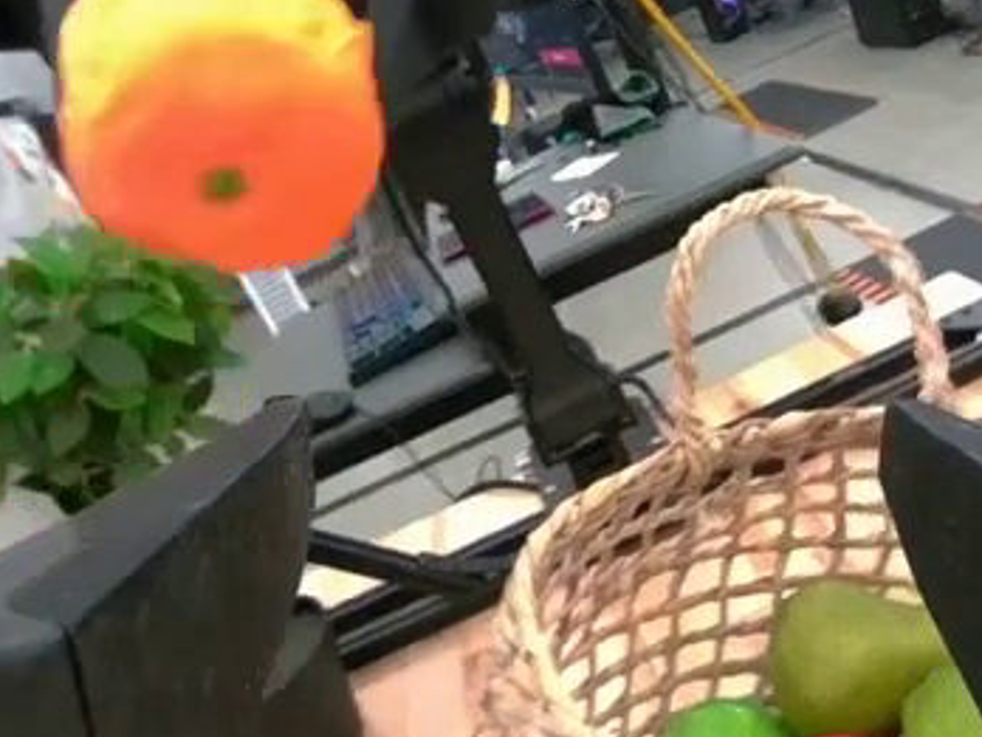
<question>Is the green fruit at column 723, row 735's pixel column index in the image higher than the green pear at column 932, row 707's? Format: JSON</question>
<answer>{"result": "no"}</answer>
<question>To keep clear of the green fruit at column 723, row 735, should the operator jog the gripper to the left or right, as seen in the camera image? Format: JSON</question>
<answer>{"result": "left"}</answer>
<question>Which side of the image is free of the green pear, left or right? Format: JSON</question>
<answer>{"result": "left"}</answer>
